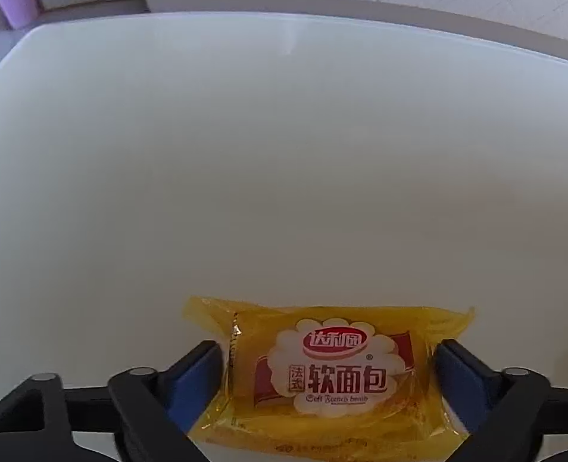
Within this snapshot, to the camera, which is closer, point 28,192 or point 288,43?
point 28,192

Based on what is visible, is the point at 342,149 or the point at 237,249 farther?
the point at 342,149

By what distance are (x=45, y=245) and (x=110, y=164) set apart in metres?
0.060

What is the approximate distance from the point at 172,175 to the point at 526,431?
210 millimetres

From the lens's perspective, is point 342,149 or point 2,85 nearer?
point 342,149

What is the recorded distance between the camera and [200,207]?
0.223 meters

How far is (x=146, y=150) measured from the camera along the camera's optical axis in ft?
0.815

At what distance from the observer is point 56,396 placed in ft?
0.262

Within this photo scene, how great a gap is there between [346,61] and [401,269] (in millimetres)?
157

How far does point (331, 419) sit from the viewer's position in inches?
4.25

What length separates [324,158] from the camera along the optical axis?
0.235 m

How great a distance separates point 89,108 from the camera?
0.276 m

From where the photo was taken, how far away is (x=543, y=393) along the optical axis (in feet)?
0.262

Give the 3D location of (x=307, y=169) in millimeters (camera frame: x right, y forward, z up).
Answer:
(12, 232, 32)

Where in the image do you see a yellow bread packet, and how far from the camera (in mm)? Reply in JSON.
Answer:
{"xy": [332, 377], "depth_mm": 110}

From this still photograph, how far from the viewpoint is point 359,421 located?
0.107 meters

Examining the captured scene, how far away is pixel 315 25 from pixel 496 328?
24.6cm

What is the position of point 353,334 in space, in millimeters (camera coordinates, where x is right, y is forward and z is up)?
(18, 113, -27)
